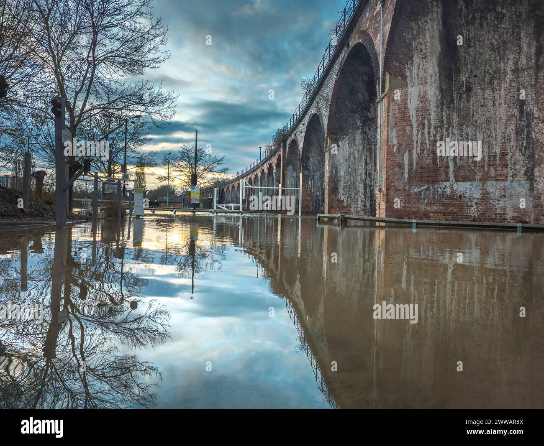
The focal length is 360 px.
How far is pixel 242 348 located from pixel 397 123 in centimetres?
1054

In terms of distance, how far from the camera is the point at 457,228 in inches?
404

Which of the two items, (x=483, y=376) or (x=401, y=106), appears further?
(x=401, y=106)

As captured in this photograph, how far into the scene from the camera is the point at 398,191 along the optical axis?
35.0ft

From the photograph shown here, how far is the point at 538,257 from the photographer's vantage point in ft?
14.4

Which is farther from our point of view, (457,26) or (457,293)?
(457,26)

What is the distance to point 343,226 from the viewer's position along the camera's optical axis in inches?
472

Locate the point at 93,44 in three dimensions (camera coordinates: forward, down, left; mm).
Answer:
(11172, -5585, 5578)

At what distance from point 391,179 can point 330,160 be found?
7.51m

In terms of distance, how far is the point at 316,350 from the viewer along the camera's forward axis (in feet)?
5.03

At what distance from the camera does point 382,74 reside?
36.4 feet

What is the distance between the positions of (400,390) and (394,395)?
0.15ft

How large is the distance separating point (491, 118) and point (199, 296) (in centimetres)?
1085

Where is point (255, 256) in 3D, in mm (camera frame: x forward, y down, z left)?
(4367, 414, 207)

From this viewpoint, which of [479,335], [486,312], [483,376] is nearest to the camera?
[483,376]

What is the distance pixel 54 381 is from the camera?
4.04 feet

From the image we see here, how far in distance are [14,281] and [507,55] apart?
1234cm

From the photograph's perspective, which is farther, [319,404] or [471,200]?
[471,200]

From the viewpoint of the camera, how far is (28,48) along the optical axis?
9570mm

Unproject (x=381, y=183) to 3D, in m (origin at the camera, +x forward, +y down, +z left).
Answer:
(11.05, -1.23, -3.40)

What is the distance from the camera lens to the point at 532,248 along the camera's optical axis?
535cm

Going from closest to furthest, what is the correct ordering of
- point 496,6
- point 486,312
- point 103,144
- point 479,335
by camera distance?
point 479,335 → point 486,312 → point 496,6 → point 103,144
